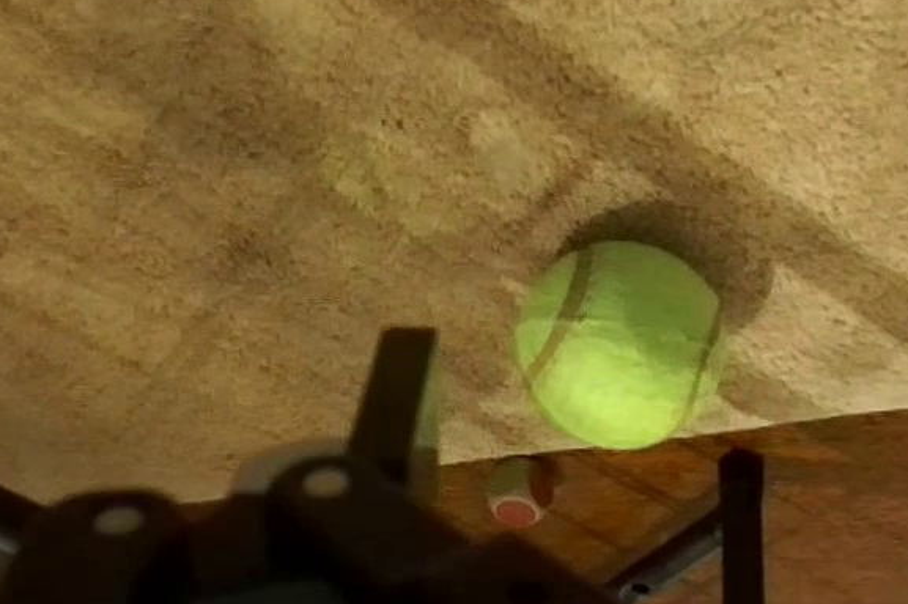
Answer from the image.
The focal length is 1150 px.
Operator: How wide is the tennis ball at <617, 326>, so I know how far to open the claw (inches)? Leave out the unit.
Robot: 2.3
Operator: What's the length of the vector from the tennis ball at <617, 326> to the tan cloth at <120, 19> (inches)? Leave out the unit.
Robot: 6.6
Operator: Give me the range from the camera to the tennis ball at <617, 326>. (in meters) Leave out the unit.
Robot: 0.323
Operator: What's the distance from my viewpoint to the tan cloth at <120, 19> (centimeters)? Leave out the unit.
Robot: 33.3
